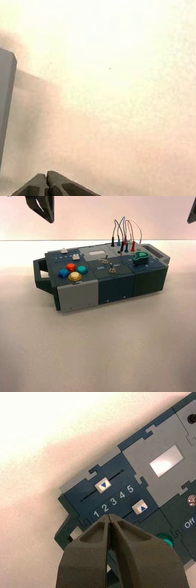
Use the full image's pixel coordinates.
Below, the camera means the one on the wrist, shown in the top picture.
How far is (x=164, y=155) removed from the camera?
0.326 metres

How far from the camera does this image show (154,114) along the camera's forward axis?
0.335 meters

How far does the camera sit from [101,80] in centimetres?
34.0

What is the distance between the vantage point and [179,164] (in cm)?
32.5

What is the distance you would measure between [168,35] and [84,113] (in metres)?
0.120

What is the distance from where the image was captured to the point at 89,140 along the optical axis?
324mm

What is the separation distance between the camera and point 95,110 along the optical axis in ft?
1.089

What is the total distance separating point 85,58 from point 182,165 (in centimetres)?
14.6

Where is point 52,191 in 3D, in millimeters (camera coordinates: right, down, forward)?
(-18, 36, 119)

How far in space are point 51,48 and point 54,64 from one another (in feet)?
0.059

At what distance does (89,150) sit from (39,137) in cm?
5.2

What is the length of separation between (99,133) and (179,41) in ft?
0.417

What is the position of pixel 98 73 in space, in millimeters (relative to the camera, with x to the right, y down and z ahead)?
(-1, -25, 342)

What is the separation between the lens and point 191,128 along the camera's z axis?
13.17 inches

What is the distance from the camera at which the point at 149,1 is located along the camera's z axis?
36.4cm

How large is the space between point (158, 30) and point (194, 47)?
1.58 inches

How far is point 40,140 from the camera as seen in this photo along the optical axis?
320mm

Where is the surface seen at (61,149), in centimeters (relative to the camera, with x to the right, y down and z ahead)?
(-3.8, 5.3, 32.0)
